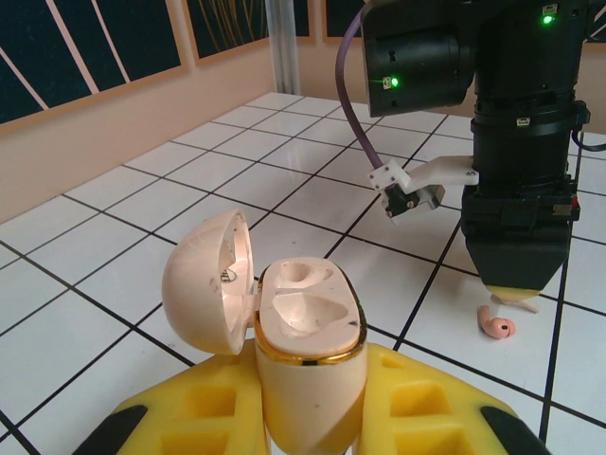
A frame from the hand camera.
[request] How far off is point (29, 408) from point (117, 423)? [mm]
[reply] Close to 284 mm.
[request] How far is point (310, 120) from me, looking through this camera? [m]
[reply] The camera is 0.683 m from point (310, 120).
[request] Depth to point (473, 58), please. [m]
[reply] About 0.215 m from the camera.
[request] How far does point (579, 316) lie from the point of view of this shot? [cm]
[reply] Roughly 29.4 cm from the viewpoint.
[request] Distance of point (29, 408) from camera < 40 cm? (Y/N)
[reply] Y
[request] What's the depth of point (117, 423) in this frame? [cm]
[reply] Close to 5.9 cm.
